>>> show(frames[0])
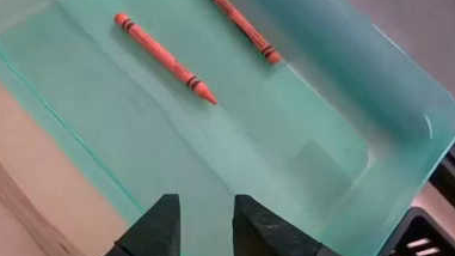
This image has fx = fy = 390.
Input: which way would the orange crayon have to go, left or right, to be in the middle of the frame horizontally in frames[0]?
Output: right
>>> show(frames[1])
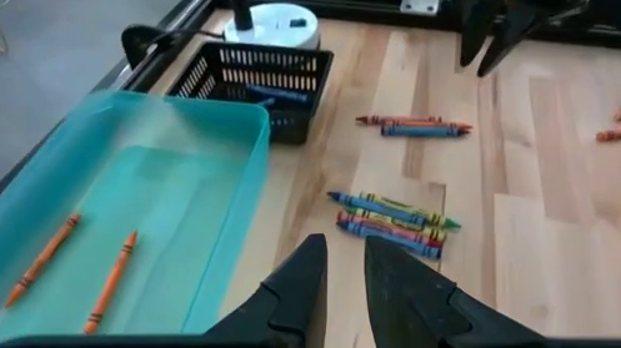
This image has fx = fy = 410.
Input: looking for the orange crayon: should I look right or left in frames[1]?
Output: left
